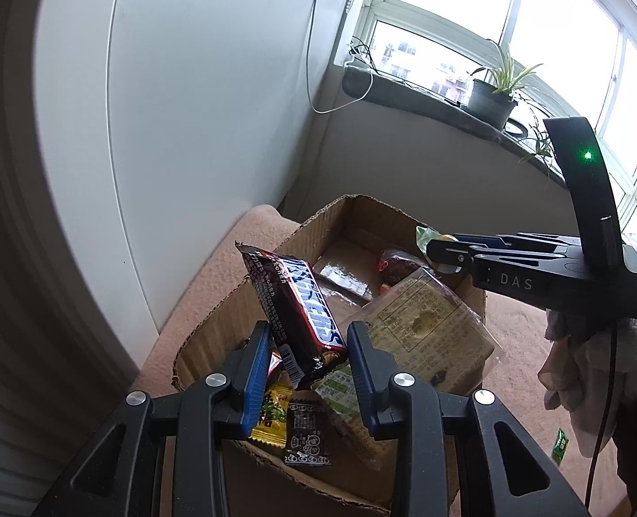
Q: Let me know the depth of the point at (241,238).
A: 296 millimeters
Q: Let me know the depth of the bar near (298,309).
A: 112 millimeters
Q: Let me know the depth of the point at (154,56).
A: 87 millimeters
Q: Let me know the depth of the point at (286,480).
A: 129 millimeters
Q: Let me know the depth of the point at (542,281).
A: 100 millimeters
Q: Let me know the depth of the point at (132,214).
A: 125 millimeters
